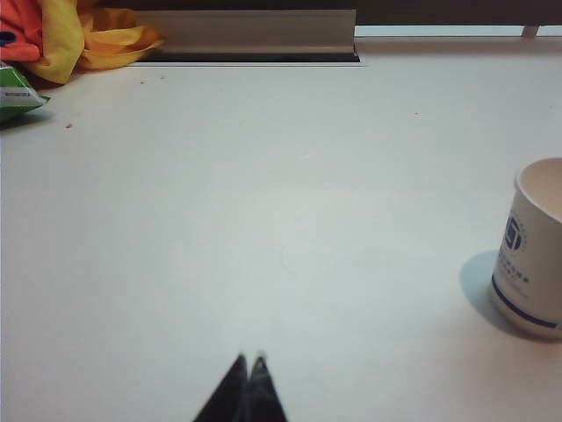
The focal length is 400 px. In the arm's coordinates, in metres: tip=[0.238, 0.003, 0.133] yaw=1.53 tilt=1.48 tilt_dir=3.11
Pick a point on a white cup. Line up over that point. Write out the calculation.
White cup: pixel (533, 251)
Going straight down, the gripper lands: below the image
Error right in the image: about 0.131 m
Error up in the image: about 0.104 m
Image right, in the arm's axes = (cos(yaw), sin(yaw)) = (cos(1.53), sin(1.53)) = (0.041, 0.999)
Image up, in the arm's axes = (-sin(yaw), cos(yaw)) = (-0.999, 0.041)
Move = error right * image right + error up * image up = 0.131 * (0.041, 0.999) + 0.104 * (-0.999, 0.041) = (-0.099, 0.135) m
Target = tip + move = (0.238, 0.003) + (-0.099, 0.135) = (0.139, 0.138) m
Distance to move = sqrt((-0.099)^2 + 0.135^2) = 0.167 m
Already lined up (within 0.02 m)? 0.167 >= 0.02, so no
